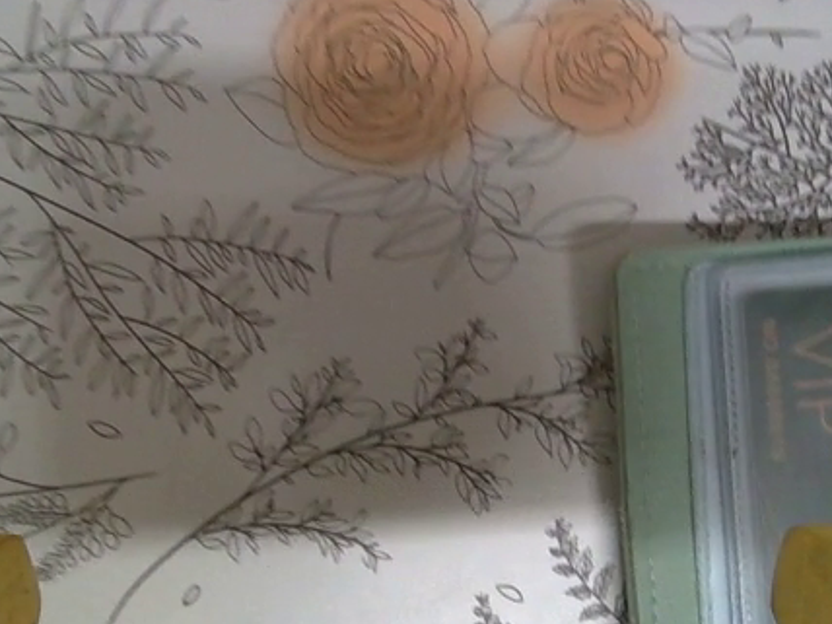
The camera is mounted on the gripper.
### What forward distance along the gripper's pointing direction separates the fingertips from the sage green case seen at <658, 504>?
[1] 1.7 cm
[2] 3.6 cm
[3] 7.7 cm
2

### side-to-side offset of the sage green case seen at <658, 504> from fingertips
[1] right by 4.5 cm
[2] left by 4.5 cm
1

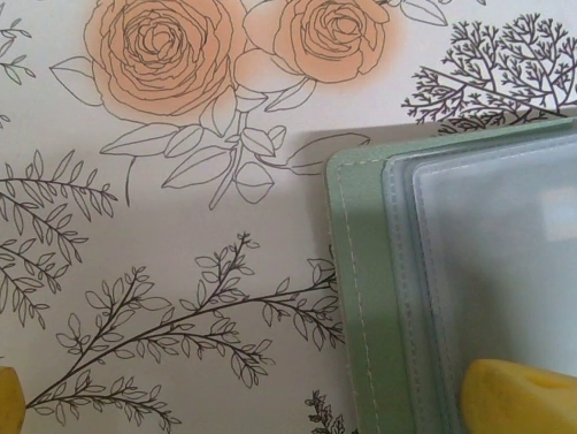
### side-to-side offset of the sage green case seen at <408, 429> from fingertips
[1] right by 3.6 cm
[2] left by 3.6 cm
1

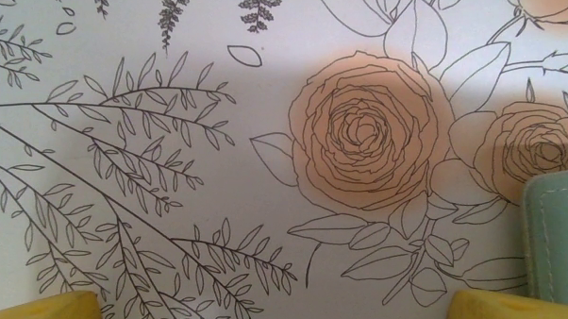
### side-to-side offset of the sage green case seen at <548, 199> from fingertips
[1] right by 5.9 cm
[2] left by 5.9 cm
1

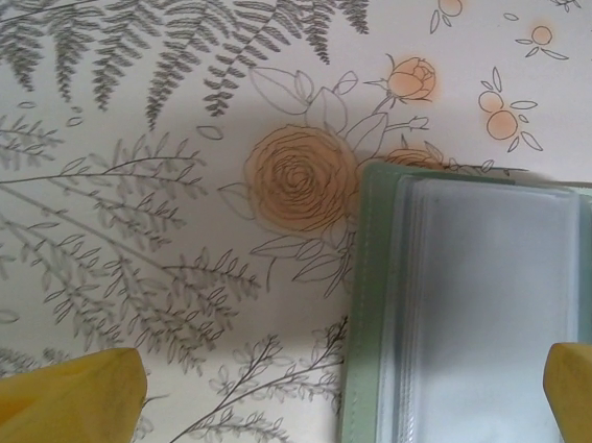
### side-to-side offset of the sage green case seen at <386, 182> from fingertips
right by 1.6 cm

